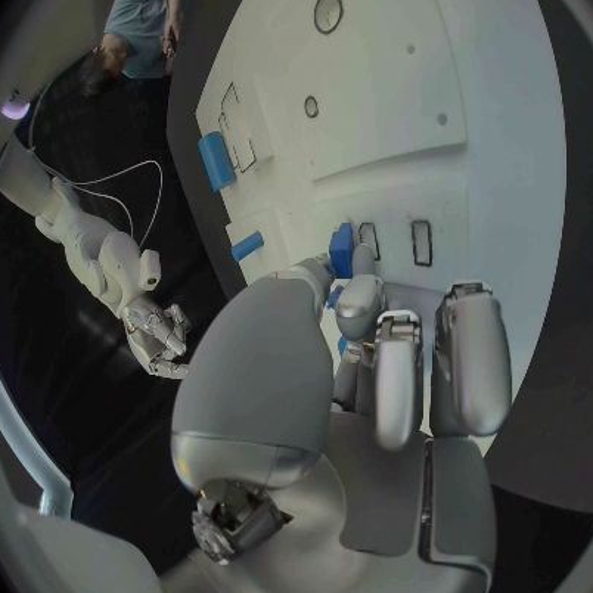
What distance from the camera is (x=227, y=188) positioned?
10.92 inches

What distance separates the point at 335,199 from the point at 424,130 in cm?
7.4

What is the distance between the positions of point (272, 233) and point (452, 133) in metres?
0.183

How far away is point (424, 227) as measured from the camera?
9.4 cm

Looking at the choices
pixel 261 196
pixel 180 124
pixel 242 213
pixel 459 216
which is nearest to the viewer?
pixel 459 216

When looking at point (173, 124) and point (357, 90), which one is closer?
point (357, 90)

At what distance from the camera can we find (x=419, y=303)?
120 mm

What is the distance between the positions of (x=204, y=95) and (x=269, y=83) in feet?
0.516

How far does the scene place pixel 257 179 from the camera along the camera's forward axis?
20.9 cm

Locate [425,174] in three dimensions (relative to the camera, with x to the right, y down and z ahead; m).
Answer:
(0.067, -0.052, 0.085)

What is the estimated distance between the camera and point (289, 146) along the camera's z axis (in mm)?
152

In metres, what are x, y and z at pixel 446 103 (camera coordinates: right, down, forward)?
(0.064, -0.070, 0.057)

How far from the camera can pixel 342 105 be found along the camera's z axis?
9.5cm

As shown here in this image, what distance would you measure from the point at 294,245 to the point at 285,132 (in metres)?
0.093

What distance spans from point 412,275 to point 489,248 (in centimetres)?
5.0

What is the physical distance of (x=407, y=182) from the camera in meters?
0.094

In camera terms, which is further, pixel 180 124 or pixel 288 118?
pixel 180 124

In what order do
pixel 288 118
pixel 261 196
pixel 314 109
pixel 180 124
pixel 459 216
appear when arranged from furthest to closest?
pixel 180 124 > pixel 261 196 > pixel 288 118 > pixel 314 109 > pixel 459 216

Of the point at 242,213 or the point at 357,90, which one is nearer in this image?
the point at 357,90

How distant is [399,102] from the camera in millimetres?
72

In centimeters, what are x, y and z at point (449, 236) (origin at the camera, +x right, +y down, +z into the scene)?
(8.0, -2.6, 8.5)

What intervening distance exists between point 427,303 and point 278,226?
160mm

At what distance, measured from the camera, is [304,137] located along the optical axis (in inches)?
5.05
